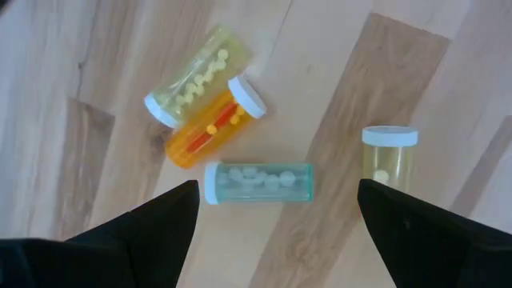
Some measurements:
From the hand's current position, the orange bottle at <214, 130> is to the left.
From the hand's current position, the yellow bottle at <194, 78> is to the left.
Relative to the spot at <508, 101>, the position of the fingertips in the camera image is lower.
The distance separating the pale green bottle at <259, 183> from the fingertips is 49 mm.
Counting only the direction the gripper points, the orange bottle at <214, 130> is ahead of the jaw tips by 55 mm.
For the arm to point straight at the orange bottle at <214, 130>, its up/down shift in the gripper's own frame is 10 mm up.
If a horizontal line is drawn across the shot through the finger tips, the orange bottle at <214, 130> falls above it.
